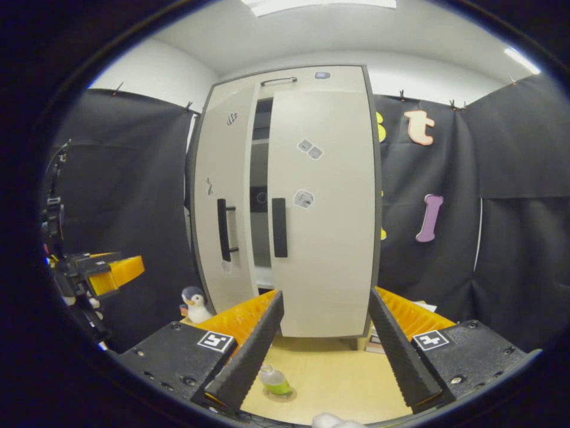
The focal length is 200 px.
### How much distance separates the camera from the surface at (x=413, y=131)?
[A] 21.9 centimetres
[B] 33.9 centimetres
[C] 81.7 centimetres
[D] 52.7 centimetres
C

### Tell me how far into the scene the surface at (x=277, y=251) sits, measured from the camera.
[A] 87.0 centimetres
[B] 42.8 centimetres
B

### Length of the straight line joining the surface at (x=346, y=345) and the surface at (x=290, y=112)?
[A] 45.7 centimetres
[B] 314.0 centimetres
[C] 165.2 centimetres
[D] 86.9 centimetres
D

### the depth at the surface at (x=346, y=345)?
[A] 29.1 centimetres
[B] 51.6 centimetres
B

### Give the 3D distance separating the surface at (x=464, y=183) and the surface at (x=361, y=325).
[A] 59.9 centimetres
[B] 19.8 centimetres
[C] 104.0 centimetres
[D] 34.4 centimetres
C

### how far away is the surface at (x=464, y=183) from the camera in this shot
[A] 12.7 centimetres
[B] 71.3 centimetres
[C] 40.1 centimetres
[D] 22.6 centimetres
B

